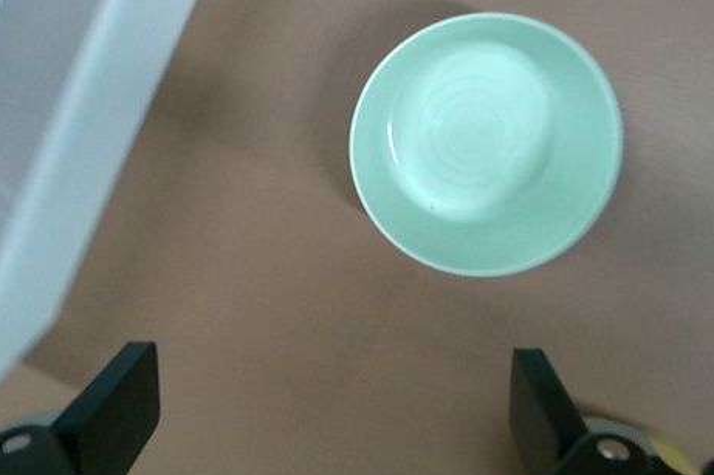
> Relative to the claw's center line in the wrist camera, how far up or down is the mint green bowl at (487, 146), in cm? Just the number. Use signs: + is down.
-5.3
> Along the approach axis only, how far from the fingertips to the mint green bowl, in cm? Just the number.
15.2
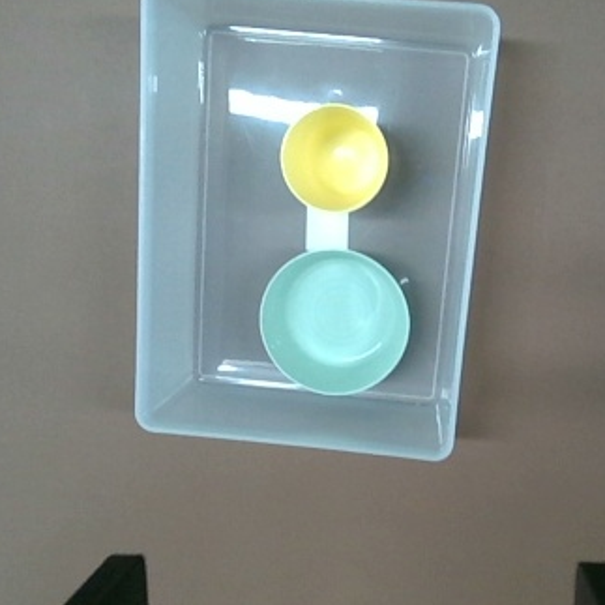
> Relative to the claw's center line in the wrist camera, how far up or down is the yellow cup, in cm? Just the number. Positive means down.
-16.3
> Along the approach axis only, how far from the fingertips to the yellow cup, in cm? Just the number.
40.9
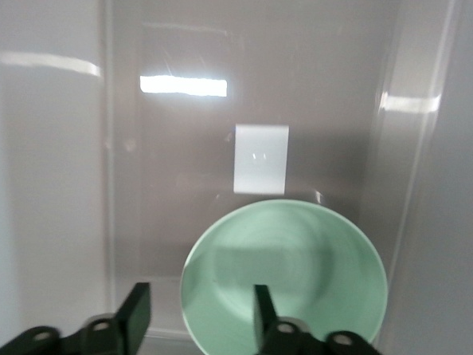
> Relative to the claw's center line in the wrist camera, how far up or down is the mint green bowl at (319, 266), in cm? Just the number. Use signs: + is down.
-0.5
> Along the approach axis only, how far from the fingertips to the small white label, in cm? Just the number.
5.3
